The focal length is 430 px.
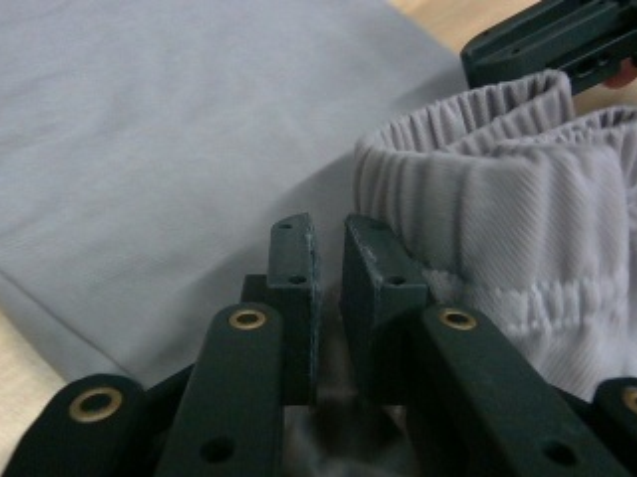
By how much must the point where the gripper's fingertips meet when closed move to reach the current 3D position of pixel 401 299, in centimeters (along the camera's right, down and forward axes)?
(1.3, 0.3, -3.8)

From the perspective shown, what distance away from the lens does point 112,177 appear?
0.14m

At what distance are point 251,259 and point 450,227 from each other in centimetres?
6.4

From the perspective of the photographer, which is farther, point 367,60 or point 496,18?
point 496,18

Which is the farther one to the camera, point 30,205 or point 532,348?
point 30,205

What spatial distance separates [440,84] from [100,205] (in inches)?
6.27

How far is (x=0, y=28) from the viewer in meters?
0.16

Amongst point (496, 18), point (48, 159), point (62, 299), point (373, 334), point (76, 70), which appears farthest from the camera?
point (496, 18)

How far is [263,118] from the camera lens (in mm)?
170

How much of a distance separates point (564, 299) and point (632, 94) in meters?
0.20

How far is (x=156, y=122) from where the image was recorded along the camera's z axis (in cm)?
15.7

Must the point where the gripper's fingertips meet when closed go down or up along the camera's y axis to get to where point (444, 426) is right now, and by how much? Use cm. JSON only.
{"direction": "down", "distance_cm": 1.9}

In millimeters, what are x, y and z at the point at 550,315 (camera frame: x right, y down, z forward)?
(49, 16, 96)

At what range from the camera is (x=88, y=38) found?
0.17 meters

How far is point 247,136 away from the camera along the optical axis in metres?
0.16

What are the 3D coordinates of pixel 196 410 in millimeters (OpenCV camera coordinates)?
(-15, 21, 51)

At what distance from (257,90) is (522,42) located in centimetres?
9.7

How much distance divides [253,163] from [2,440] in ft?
0.36

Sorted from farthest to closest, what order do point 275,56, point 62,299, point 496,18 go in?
point 496,18
point 275,56
point 62,299

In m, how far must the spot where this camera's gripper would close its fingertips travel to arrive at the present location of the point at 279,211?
0.04

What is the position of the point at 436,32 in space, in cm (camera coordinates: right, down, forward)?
(6.2, -11.0, 23.4)

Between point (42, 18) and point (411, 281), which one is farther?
point (42, 18)

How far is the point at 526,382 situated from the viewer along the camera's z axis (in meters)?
0.06

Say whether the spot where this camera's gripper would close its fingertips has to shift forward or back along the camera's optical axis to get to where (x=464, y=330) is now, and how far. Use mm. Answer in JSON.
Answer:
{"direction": "back", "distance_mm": 45}

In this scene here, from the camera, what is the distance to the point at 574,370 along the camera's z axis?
95 millimetres

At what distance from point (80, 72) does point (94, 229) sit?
7.3 centimetres

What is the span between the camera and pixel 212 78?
17.6 centimetres
